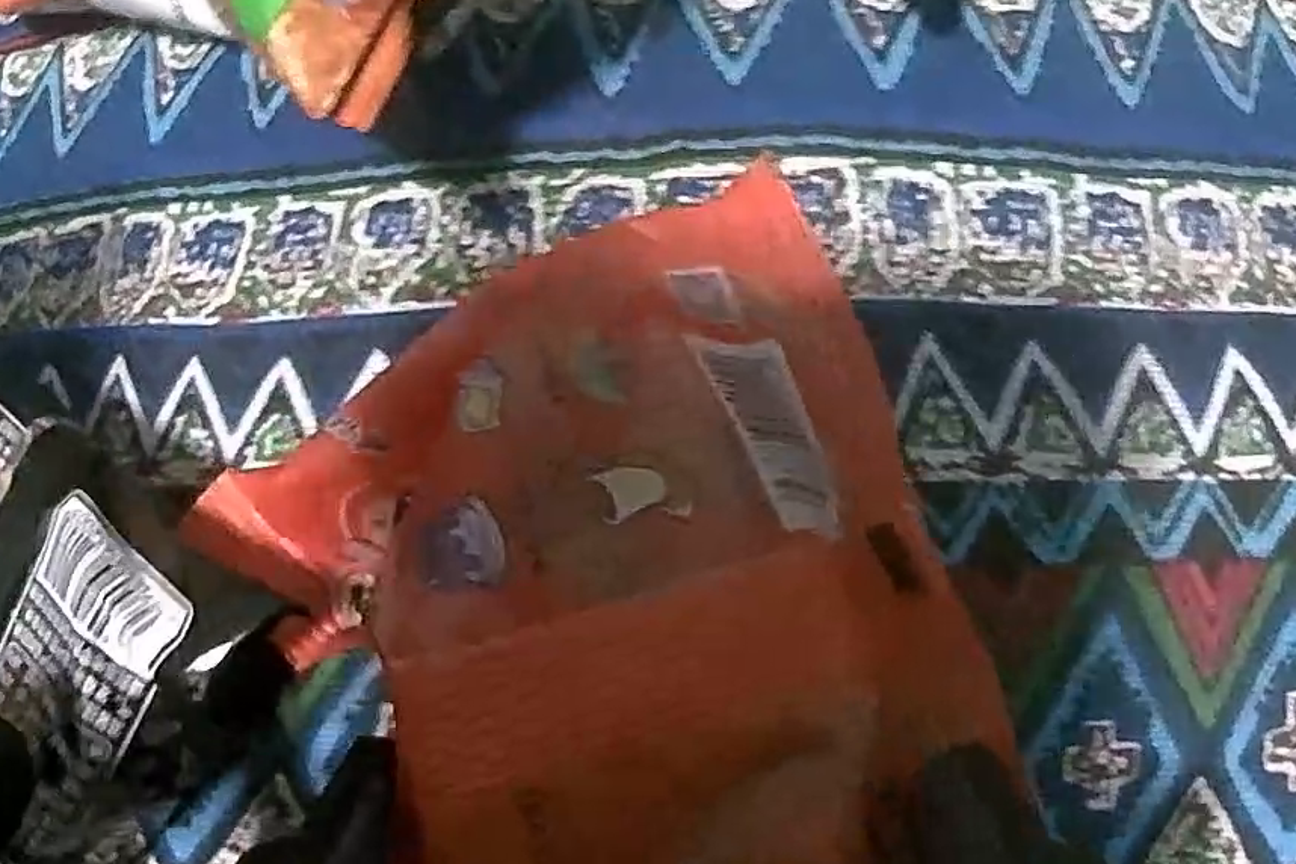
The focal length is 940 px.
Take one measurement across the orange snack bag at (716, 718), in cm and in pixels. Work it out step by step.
Actual size ~ 7.4 cm
Edge pixels: (412, 806), (979, 644)
Size in the image = sqrt((979 - 412)**2 + (806 - 644)**2) = 590 px
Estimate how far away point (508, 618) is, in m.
0.112
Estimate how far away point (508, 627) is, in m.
0.111
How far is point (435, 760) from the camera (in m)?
0.108
